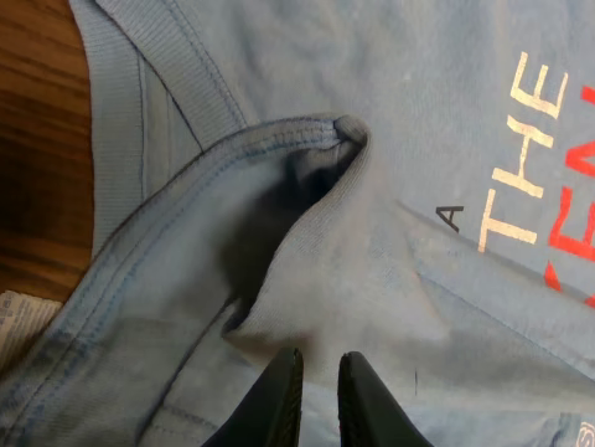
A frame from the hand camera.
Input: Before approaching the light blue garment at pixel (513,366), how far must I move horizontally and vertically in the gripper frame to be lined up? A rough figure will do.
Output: 9cm right, then 7cm down
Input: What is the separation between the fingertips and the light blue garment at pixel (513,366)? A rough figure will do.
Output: 14cm
